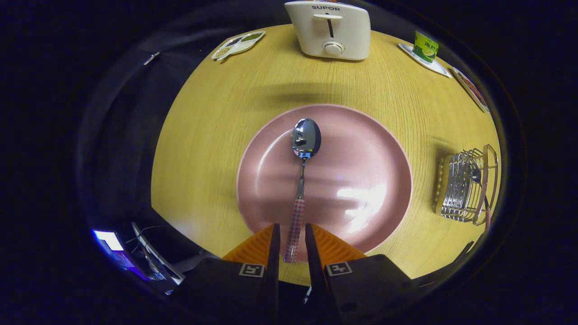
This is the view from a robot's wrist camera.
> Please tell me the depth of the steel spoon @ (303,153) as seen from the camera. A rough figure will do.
6 inches
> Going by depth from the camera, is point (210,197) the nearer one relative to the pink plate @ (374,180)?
nope
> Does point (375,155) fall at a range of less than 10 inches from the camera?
yep
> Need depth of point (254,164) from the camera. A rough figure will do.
7 inches
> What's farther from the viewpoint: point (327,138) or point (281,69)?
point (281,69)
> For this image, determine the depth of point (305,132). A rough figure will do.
7 inches
